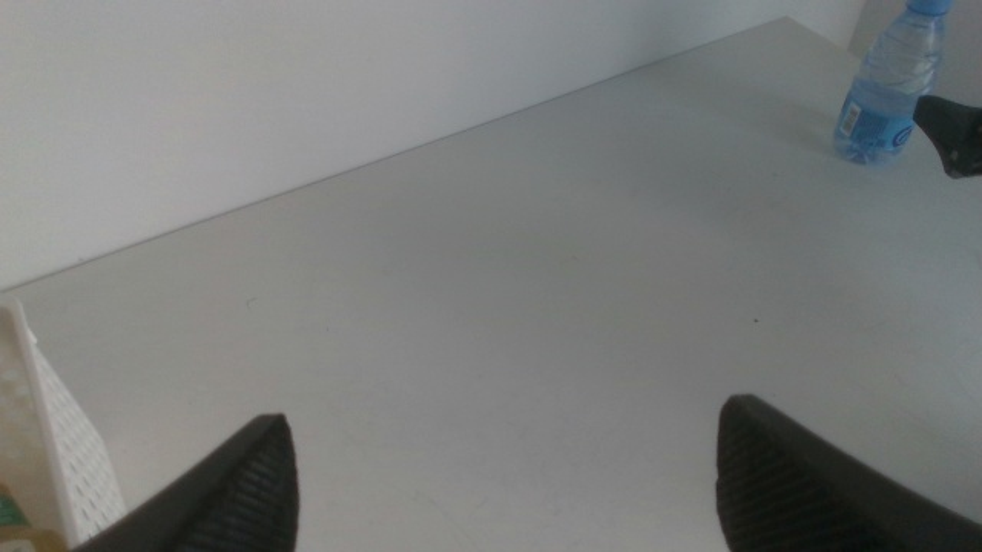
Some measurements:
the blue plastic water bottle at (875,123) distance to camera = 63.5 cm
